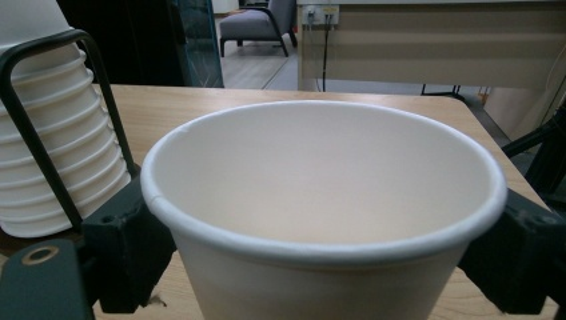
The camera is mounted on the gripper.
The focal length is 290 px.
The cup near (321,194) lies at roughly 0.120 meters from the camera.
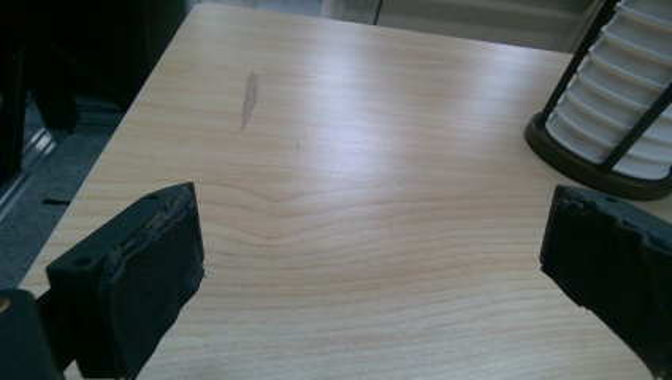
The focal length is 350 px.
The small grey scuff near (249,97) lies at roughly 0.261 meters from the camera.
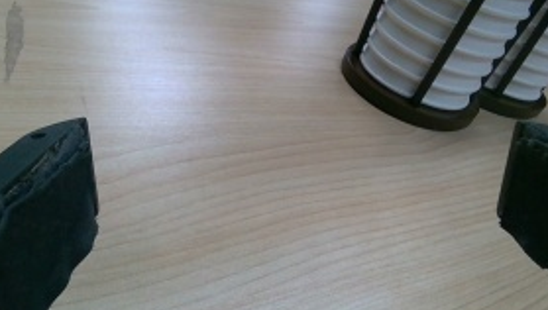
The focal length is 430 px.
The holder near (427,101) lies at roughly 0.292 meters from the camera.
